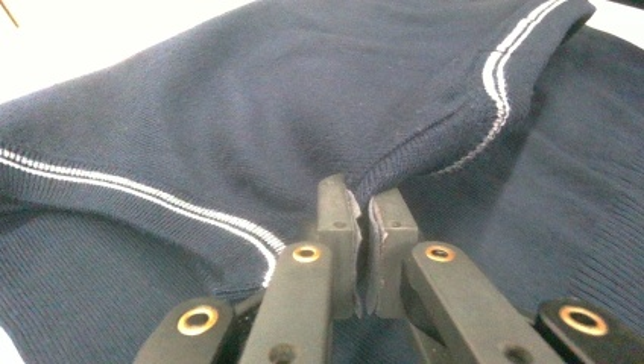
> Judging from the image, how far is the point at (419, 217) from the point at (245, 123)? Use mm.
The distance separating the point at (419, 217) and the point at (245, 123) is roughly 112 millimetres.
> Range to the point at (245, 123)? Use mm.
The depth of the point at (245, 123) is 193 millimetres.
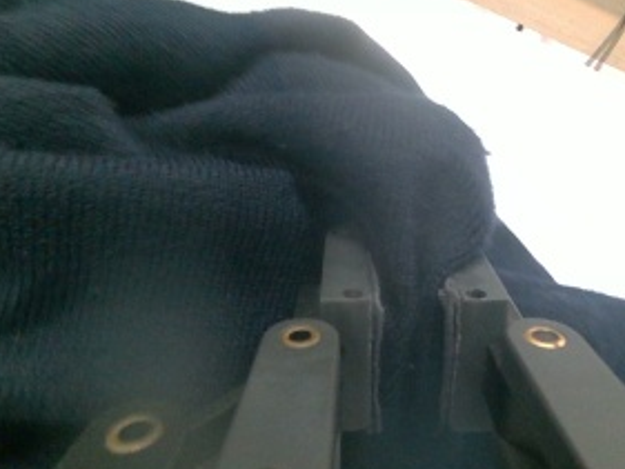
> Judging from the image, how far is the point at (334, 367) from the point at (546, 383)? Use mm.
The distance separating the point at (334, 367) and the point at (546, 383) is roughly 27 millimetres.
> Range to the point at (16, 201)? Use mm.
The depth of the point at (16, 201) is 86 millimetres.
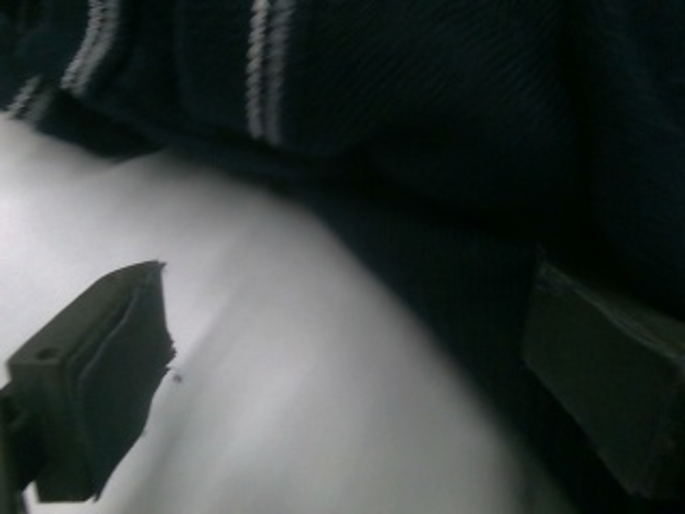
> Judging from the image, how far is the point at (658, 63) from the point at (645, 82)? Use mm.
The distance separating the point at (658, 63) and the point at (645, 82) is roughly 6 millimetres.
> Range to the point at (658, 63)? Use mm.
The depth of the point at (658, 63) is 85 millimetres.
